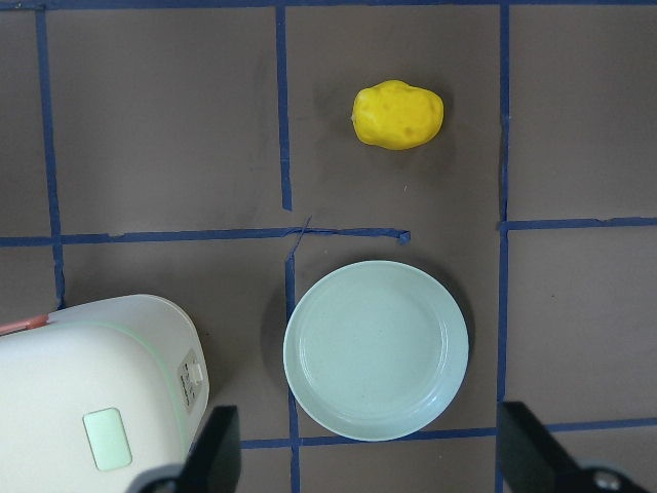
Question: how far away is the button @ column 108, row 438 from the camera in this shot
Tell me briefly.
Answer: Roughly 33.9 cm from the viewpoint.

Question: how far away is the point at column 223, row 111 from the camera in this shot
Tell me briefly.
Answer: Roughly 49.5 cm from the viewpoint.

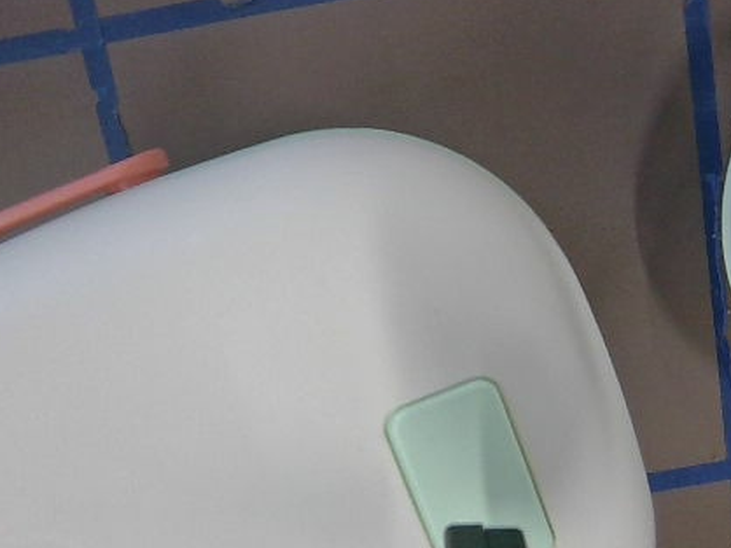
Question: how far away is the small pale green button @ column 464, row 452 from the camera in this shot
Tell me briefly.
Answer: Roughly 17.1 cm from the viewpoint.

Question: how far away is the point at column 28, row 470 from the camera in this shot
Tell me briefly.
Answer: Roughly 18.2 cm from the viewpoint.

